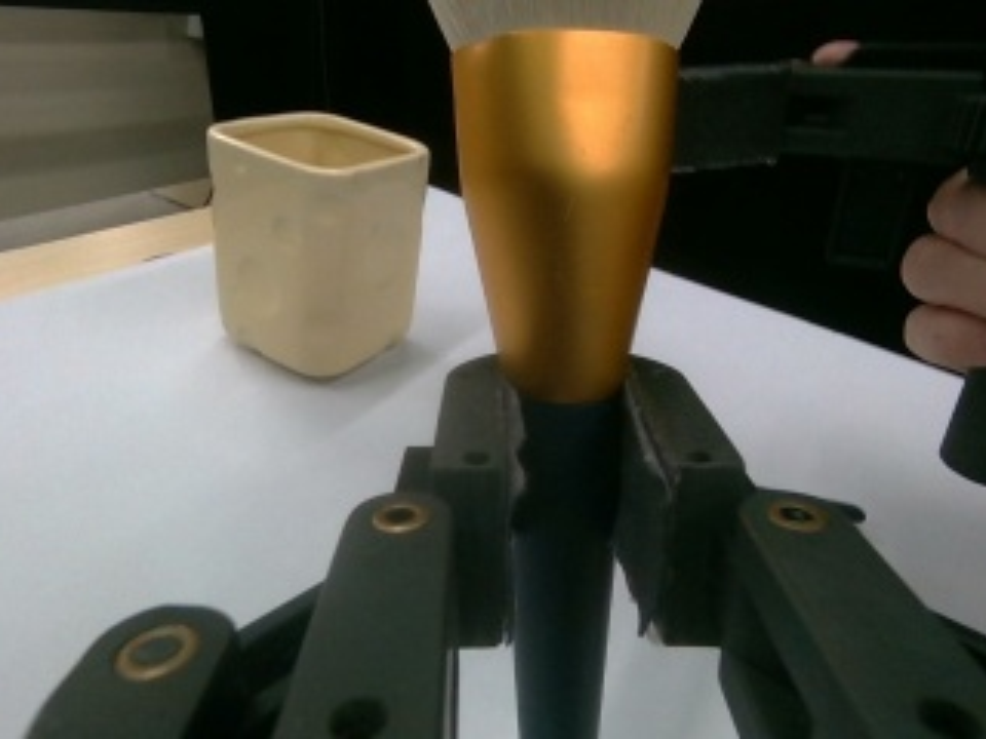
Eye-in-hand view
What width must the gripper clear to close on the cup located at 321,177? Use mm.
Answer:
93 millimetres
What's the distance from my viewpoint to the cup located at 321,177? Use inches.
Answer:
10.8 inches
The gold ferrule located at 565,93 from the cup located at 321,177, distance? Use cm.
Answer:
22.5 centimetres
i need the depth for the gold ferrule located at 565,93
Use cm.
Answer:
6.9 centimetres
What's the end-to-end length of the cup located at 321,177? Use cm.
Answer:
13.7 centimetres
